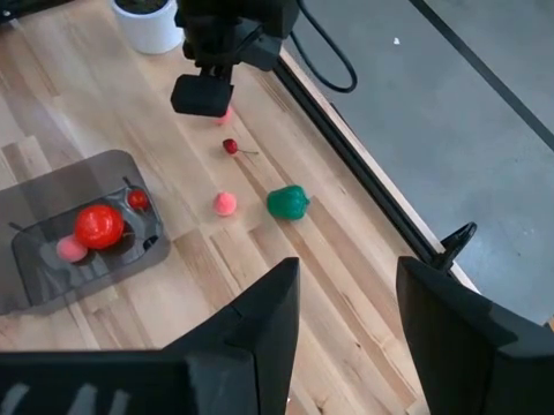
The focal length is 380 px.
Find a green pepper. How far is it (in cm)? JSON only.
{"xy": [289, 202], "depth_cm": 50.8}
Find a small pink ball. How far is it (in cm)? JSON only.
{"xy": [70, 249], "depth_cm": 45.8}
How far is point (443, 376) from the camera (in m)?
0.08
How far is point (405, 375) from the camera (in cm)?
48.1
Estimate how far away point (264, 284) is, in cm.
8.6
